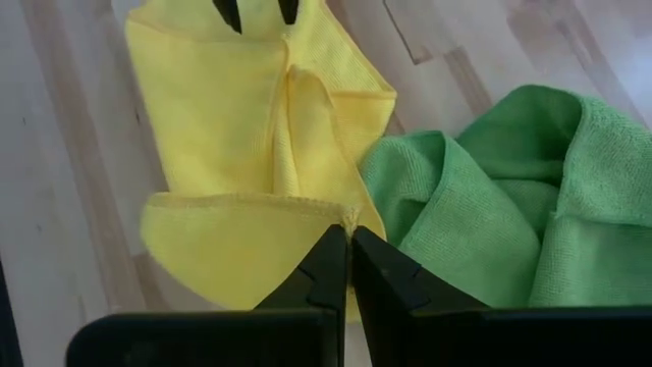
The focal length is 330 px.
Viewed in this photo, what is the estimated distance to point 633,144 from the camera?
201mm

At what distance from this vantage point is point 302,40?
0.900 ft

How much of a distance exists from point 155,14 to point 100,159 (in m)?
0.135

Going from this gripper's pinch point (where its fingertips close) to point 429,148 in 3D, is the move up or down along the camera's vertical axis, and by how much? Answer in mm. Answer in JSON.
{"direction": "up", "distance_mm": 44}

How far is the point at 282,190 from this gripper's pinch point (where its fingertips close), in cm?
14.2

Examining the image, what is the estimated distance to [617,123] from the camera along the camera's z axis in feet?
0.644

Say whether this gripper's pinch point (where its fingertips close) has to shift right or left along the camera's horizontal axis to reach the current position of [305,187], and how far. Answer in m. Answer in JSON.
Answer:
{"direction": "left", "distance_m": 0.025}

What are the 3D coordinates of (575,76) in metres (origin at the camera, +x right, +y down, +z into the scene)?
(0.211, -0.089, 0.275)

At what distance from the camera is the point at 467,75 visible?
279mm

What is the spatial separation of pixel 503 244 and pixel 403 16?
0.206 meters

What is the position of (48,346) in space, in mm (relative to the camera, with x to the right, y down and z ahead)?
(-214, 126, 254)

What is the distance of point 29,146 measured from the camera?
0.279 meters

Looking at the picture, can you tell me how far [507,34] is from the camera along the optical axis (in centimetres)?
28.4

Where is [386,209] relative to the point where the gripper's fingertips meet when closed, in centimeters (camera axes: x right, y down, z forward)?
(3.7, 0.1, 14.1)

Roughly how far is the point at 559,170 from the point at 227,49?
0.269 m

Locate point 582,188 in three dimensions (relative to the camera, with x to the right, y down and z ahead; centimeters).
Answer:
(16.4, 0.3, 20.8)

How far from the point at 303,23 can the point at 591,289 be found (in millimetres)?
294

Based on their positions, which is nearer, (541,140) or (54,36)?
(541,140)

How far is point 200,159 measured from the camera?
26.3 cm

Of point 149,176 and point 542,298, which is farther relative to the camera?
point 149,176

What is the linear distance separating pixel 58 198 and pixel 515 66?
0.400 meters

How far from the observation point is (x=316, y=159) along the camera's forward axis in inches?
9.85

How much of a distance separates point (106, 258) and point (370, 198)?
0.216m

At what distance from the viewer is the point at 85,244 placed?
0.266 meters
